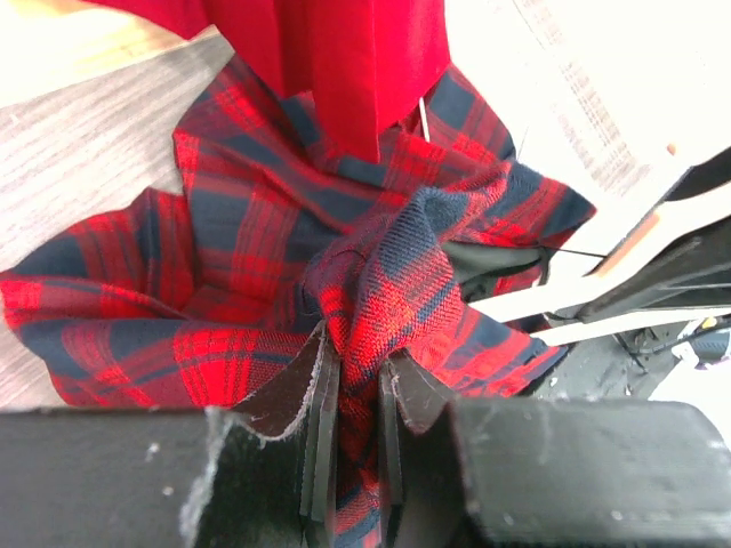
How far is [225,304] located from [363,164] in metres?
0.144

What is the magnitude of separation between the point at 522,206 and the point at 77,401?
0.281 m

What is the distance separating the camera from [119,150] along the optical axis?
0.356m

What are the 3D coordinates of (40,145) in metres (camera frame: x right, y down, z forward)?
(-0.250, -0.101, 0.340)

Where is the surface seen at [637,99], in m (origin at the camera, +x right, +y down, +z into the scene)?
(0.319, -0.208, 0.521)

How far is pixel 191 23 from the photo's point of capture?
1.012 ft

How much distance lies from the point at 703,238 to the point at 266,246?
25.3cm

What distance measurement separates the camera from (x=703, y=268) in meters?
0.186

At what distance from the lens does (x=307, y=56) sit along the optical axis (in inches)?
10.49

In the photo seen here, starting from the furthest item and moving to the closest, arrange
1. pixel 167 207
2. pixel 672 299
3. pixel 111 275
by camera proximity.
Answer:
pixel 167 207, pixel 111 275, pixel 672 299

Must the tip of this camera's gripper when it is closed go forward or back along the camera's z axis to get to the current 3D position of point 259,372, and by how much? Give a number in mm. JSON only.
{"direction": "forward", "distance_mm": 67}

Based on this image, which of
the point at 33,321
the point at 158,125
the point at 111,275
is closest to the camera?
the point at 33,321

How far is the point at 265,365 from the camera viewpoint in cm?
21.6

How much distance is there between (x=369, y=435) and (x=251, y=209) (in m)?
0.243

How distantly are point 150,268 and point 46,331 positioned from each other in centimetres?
7.9

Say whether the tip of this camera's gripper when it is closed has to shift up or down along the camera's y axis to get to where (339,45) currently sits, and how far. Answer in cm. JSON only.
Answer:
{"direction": "up", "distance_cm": 13.6}

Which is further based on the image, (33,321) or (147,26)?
(147,26)

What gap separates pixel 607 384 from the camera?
469mm

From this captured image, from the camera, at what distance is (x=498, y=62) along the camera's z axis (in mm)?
469

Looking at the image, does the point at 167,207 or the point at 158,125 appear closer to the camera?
the point at 167,207

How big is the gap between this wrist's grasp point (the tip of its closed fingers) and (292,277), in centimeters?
17.8

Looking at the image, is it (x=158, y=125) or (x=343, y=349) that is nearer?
(x=343, y=349)

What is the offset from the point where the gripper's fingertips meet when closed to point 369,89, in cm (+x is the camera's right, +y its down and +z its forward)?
(0.5, -11.7, 8.6)

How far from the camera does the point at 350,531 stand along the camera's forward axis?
123 millimetres

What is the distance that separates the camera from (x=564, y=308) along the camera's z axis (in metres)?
0.234

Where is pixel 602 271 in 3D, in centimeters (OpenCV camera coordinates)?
(11.0, -0.2, 20.7)

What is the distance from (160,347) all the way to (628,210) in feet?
1.634
